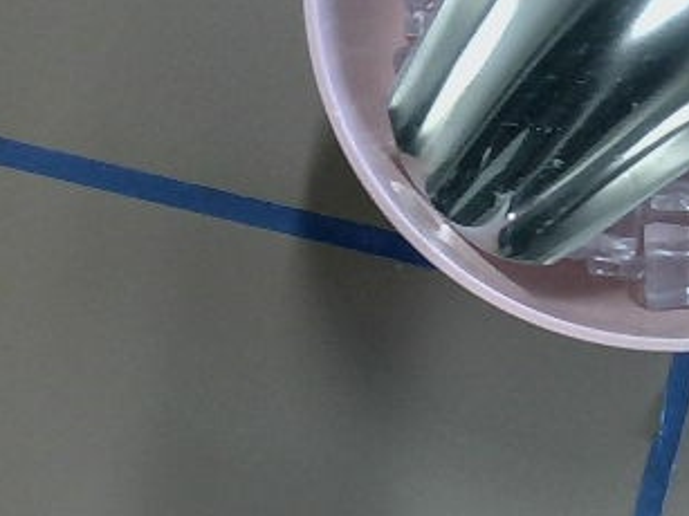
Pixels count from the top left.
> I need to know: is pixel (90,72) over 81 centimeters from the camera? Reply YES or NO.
NO.
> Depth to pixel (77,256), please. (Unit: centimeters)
39.1
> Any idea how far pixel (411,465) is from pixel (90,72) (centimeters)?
18.3
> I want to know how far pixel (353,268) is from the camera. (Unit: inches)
14.8
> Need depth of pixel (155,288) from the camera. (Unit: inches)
15.2
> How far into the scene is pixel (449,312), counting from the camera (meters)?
0.371
